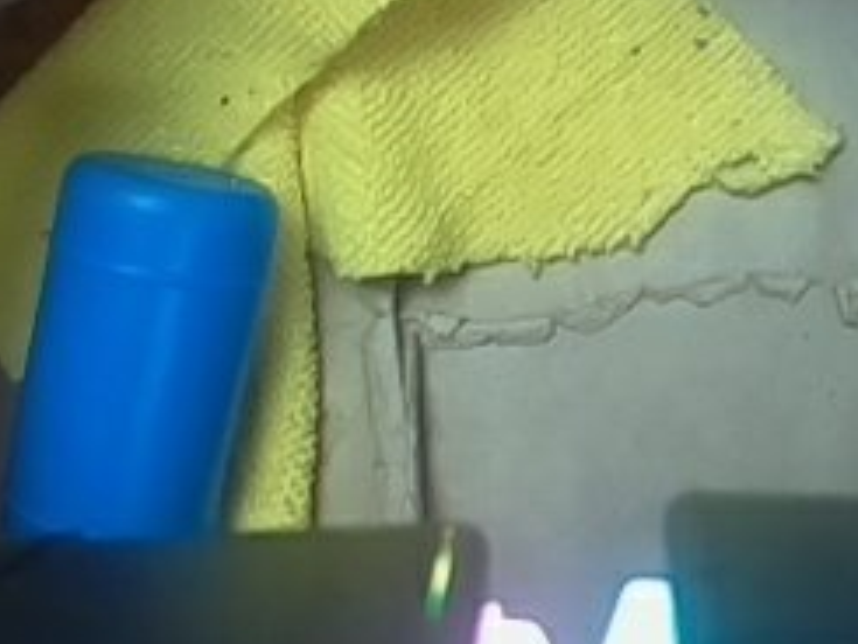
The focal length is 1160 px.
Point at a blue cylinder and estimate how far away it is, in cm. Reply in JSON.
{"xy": [141, 334], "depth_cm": 17.7}
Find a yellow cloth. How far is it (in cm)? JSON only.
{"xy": [411, 96], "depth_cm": 20.2}
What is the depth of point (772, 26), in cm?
20.8
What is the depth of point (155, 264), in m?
0.175
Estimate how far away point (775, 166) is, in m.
0.204
